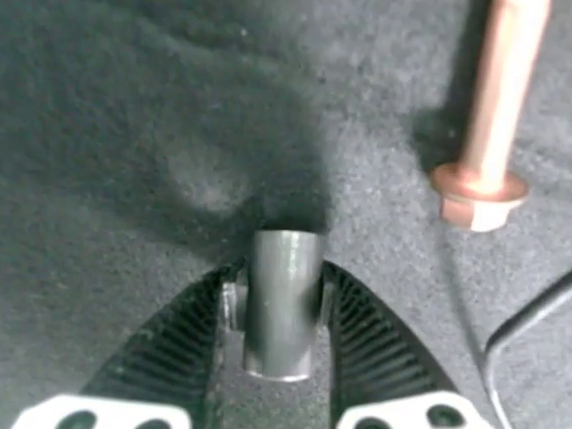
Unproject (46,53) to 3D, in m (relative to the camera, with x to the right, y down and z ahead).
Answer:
(-0.058, -0.039, 0.112)

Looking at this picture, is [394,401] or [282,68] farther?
[282,68]

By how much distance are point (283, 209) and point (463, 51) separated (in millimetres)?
61

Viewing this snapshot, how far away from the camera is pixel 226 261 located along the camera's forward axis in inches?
5.61

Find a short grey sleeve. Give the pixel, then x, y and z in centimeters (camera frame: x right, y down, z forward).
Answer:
[281, 317], at (-0.1, 2.6, 11.6)

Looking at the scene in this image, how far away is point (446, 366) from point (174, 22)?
140mm

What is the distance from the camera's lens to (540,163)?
0.392 ft

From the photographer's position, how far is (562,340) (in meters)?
0.15

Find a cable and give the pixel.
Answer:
(544, 305)

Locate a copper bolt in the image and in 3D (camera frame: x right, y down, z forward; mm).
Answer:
[497, 75], at (48, -32, 104)

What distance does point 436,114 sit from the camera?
114 millimetres

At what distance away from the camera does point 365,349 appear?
0.313ft

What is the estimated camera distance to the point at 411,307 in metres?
0.15

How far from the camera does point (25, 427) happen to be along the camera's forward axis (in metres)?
0.07

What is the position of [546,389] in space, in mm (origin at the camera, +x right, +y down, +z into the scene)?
(92, 62, 165)

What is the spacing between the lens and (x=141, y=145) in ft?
0.40

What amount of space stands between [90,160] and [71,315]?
2.47 inches

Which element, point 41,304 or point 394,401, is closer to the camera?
point 394,401

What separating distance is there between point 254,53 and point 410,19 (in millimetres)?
36

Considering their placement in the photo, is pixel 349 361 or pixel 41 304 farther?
pixel 41 304
